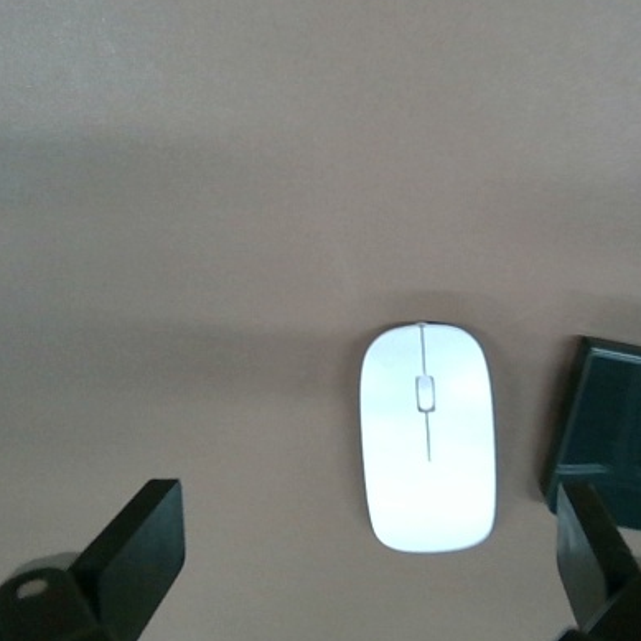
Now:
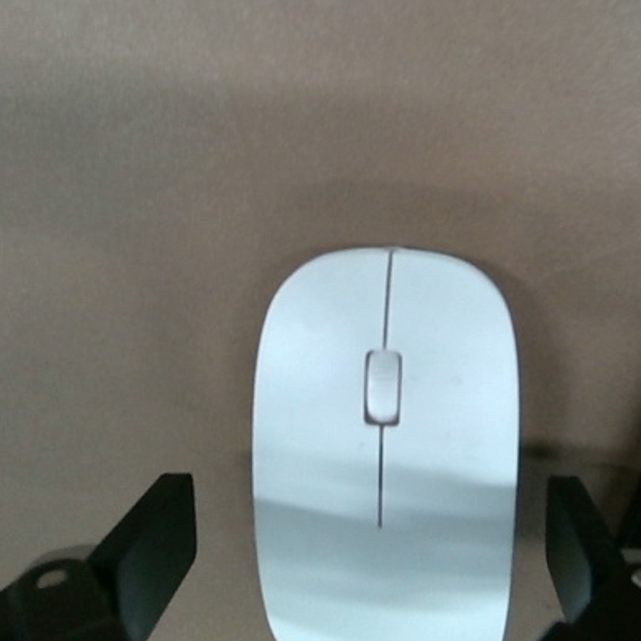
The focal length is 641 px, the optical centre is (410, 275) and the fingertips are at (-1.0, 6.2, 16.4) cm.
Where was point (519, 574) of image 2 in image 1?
[498, 490]
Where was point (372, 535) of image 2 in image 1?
[425, 465]
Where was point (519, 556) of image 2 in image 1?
[497, 480]
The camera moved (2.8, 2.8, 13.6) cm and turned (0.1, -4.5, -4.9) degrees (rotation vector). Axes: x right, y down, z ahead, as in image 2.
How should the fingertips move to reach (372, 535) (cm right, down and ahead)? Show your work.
Match in image 1: (425, 465)
Lens distortion: small
With the camera's turn undone = (425, 465) rotated by (-0.1, 4.5, 4.9) degrees = (459, 470)
Shift in x = 459 - 372 = 87 px
Pixels from centre = 459 - 410 = 49 px
Depth = (focal length * move right - pixels from centre * move ahead) / shift = (641 * 2.8 - 49 * 13.6) / 87 = (1794.8 - 666.4) / 87 = 1128.4 / 87 = 13.0 cm
Right of the camera = (x - centre x) * depth / focal length = (372 - 410) * 13.0 / 641 = -0.8 cm
Down from the camera = (y - centre y) * depth / focal length = (535 - 275) * 13.0 / 641 = 5.3 cm
Offset = (right, down, depth) - fingertips = (-0.8, 5.3, 13.0) - (-1.0, 6.2, 16.4) = (0.2, -0.9, -3.4) cm
Between the fingers? maybe
